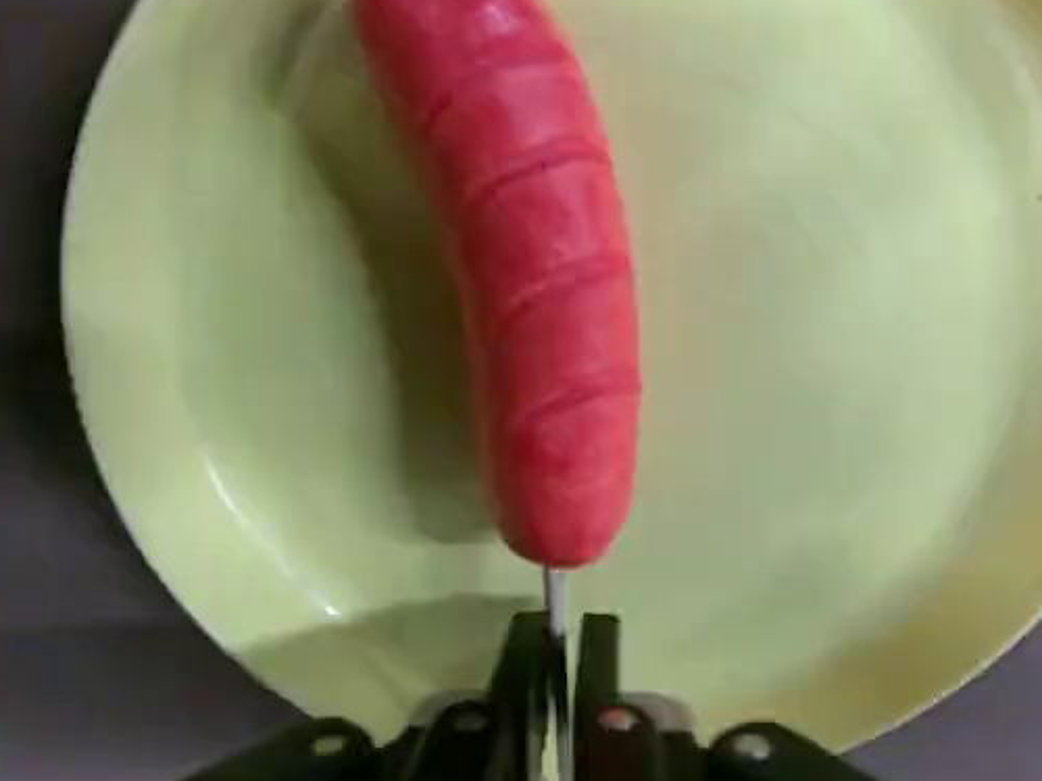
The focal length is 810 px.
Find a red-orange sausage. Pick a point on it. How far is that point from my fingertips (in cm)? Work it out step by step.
Where the fingertips would meet: at (569, 663), depth ≈ 15.6 cm
Red-orange sausage: at (515, 244), depth ≈ 11.3 cm
Ahead = object depth - fingertip depth = 11.3 - 15.6 = -4.3 cm
Right of the fingertips ≈ -0.5 cm
Down from the fingertips ≈ -7.2 cm
Distance = √(ahead² + right² + down²) = √((-4.3)² + (-0.5)² + (-7.2)²) = 8.4 cm
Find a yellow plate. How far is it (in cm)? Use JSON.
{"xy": [943, 307], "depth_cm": 15.0}
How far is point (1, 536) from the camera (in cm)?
15.7
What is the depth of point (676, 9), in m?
0.126
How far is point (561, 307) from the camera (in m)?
0.115
